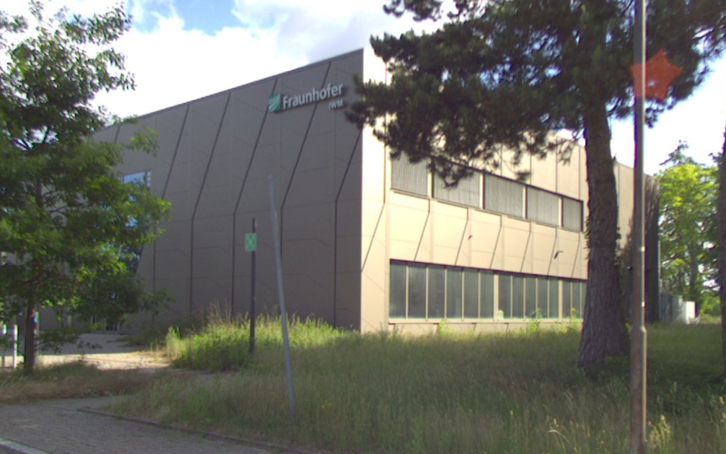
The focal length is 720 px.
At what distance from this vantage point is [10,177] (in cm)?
1186

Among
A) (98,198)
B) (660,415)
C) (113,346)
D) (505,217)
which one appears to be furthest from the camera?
(505,217)

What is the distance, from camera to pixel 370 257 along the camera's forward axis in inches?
959

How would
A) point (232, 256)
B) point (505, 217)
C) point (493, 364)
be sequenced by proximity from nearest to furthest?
point (493, 364) → point (232, 256) → point (505, 217)

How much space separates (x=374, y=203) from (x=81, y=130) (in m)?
12.8

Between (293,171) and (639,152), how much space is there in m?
21.6

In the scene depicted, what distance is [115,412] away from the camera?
9.60 m

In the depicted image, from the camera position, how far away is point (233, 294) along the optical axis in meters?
28.3

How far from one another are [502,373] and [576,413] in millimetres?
5348

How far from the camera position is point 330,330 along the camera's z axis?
22893 millimetres

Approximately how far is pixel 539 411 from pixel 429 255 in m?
18.7

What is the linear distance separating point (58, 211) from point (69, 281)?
130 cm

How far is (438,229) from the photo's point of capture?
27620 mm

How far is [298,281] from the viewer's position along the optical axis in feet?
85.1

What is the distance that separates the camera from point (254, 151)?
92.3 ft

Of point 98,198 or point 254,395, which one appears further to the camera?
point 98,198

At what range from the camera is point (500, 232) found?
31084 millimetres

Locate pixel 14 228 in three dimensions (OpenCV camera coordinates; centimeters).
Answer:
(-551, 3, 1129)

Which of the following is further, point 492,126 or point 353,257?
point 353,257

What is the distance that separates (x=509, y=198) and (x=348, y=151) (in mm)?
10467

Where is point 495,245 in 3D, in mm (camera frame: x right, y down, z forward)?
(5678, 763, 31008)

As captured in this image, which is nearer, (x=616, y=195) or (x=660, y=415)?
(x=660, y=415)

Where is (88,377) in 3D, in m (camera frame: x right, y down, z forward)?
(-5.16, 2.75, 13.25)
